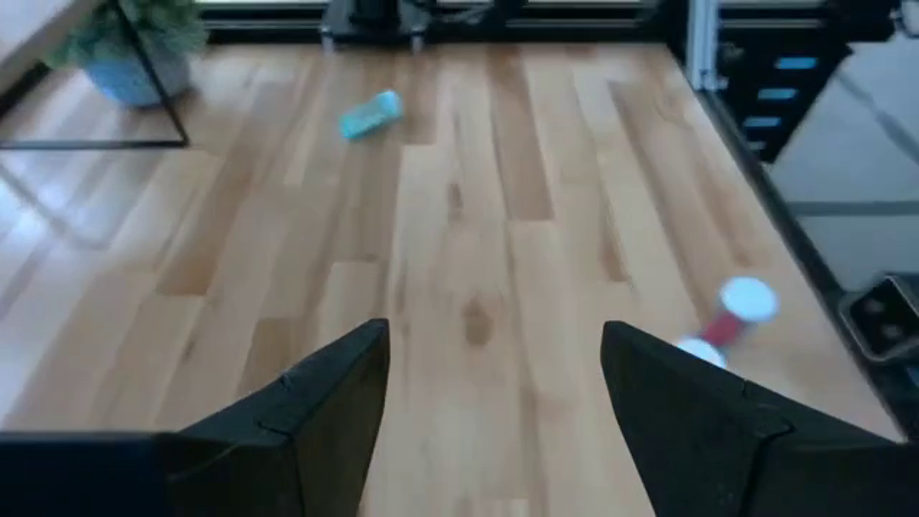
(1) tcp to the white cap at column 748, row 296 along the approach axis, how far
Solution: ~5.8 in
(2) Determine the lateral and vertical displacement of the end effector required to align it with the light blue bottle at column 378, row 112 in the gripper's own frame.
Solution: 3.8 in left, then 1.5 in up
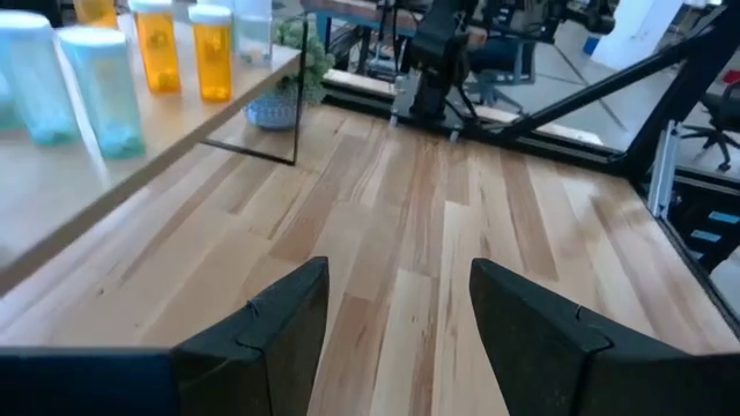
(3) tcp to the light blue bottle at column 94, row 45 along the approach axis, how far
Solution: ~3.7 in
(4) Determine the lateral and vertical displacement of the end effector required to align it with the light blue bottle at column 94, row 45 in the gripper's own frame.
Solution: 5.6 in left, then 2.7 in up
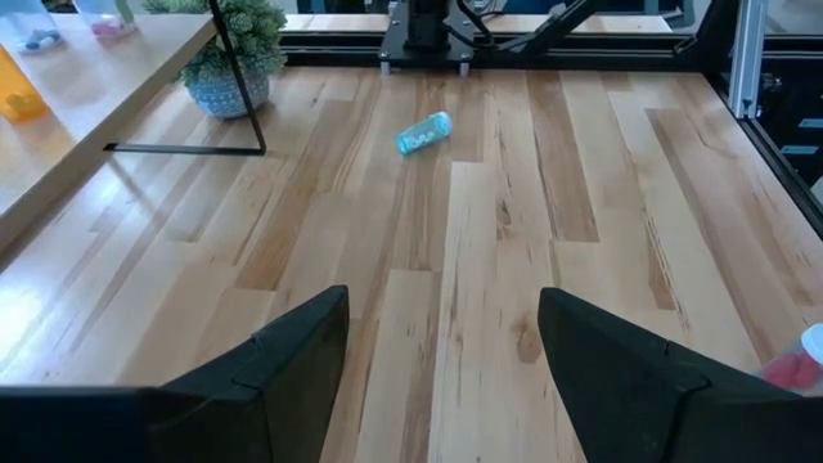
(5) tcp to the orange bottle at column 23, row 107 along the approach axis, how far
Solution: ~6.7 in
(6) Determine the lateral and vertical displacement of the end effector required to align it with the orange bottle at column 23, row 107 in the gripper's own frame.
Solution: 10.0 in left, then 1.7 in up
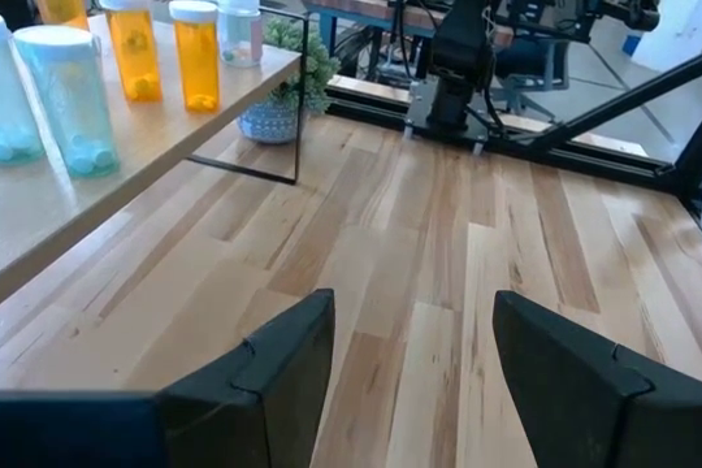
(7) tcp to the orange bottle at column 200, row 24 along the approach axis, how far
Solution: ~6.9 in
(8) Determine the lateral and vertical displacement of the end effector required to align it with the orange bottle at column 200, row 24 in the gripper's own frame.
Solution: 4.6 in left, then 3.5 in up
